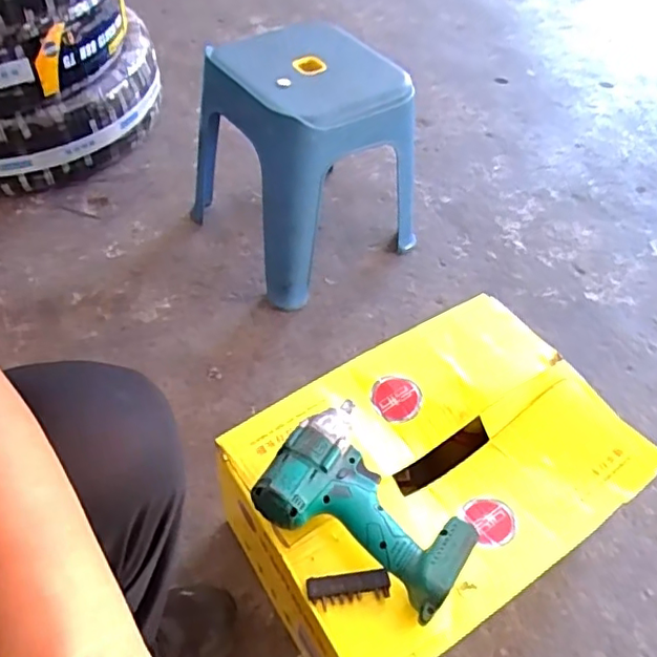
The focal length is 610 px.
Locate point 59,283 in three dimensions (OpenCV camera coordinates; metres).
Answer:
(-0.471, -0.078, 1.067)

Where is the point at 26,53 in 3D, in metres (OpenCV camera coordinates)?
(-0.512, -0.467, 1.033)

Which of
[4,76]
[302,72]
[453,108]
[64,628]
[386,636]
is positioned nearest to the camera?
[64,628]

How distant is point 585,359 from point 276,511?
654mm

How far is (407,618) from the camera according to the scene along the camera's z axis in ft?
1.729

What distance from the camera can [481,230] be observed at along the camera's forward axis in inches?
45.77

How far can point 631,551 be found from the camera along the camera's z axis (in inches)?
31.13

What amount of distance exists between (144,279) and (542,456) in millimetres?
698

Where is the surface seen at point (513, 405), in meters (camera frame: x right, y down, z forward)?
(0.207, 0.086, 0.682)

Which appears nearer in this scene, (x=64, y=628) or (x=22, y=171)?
(x=64, y=628)

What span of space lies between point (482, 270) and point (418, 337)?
42.7 centimetres

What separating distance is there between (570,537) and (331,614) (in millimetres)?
248

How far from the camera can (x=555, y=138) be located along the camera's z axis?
1.380 metres

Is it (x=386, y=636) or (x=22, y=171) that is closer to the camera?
(x=386, y=636)

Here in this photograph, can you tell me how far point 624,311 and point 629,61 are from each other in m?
0.898

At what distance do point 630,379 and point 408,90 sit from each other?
569 mm

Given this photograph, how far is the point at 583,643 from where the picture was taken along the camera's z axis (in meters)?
0.717

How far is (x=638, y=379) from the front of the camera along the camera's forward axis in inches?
38.30

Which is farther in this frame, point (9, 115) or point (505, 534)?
point (9, 115)

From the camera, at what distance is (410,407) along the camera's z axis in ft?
2.189

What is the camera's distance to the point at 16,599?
200mm

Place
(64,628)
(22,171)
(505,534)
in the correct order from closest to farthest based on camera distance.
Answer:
1. (64,628)
2. (505,534)
3. (22,171)

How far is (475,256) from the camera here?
1.112 metres
